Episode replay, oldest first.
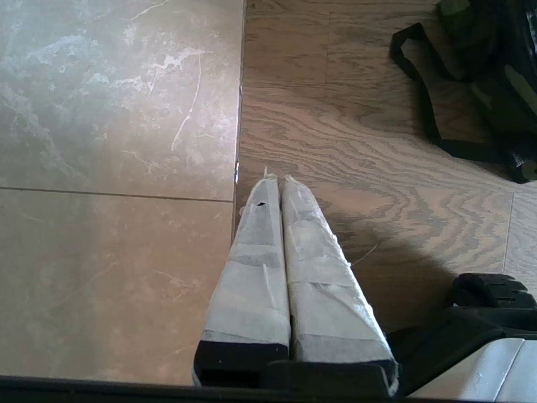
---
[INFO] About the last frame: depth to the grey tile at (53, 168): 0.54 m
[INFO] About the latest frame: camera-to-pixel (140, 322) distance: 0.56 m
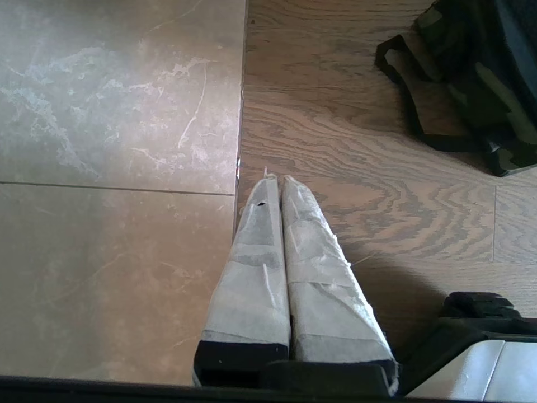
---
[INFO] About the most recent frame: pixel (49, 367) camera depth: 0.57 m
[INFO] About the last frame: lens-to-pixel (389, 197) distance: 0.61 m
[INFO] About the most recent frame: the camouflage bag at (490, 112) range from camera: 0.50 m
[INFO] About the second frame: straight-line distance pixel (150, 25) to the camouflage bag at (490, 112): 0.55 m
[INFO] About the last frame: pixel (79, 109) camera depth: 0.60 m
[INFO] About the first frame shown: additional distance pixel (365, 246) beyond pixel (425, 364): 0.21 m
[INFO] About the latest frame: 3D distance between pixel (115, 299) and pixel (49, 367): 0.16 m
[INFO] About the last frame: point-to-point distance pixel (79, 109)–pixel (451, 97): 0.63 m
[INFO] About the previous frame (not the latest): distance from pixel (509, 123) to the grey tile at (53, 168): 0.65 m
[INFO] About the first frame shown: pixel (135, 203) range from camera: 0.55 m
